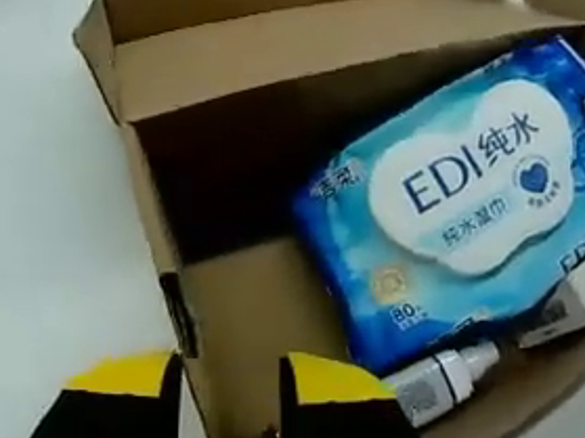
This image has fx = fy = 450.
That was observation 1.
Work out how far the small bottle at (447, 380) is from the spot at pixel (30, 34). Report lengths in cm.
37.5 centimetres.

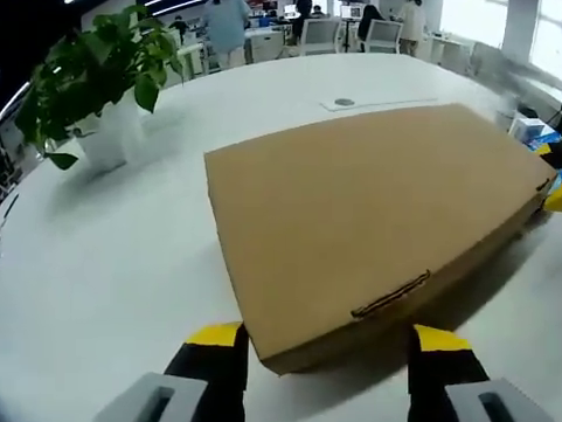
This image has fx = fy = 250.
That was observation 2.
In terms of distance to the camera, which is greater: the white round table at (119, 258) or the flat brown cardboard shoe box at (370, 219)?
The white round table.

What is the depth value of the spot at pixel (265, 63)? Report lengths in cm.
81.3 centimetres.

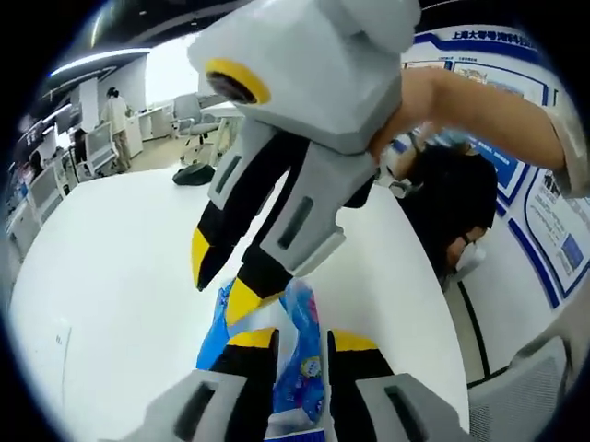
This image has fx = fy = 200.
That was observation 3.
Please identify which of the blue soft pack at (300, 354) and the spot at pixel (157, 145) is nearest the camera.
The blue soft pack at (300, 354).

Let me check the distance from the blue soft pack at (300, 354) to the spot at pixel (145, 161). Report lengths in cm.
338.6 centimetres.

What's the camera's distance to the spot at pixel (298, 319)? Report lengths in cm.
14.1 centimetres.

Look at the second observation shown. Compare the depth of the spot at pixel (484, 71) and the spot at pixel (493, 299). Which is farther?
The spot at pixel (484, 71).

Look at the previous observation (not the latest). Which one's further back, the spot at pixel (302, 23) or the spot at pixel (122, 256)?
The spot at pixel (302, 23).

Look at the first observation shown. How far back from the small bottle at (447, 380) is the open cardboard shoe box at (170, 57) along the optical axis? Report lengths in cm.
3.6 centimetres.

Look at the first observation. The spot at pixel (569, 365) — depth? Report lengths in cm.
15.0 centimetres.

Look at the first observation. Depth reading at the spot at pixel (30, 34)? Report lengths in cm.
29.0 centimetres.

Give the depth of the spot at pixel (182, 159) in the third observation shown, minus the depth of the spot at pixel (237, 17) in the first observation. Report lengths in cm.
180.6 centimetres.

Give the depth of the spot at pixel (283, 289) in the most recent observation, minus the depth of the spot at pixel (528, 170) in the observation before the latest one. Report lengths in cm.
-2.7 centimetres.

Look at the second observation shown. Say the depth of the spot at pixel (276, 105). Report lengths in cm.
47.5 centimetres.

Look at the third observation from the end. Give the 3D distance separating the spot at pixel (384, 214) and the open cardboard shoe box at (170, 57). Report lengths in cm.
13.8 centimetres.

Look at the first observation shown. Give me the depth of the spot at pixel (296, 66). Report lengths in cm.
18.2 centimetres.

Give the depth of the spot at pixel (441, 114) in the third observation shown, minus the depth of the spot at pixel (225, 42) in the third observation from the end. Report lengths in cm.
-14.9 centimetres.

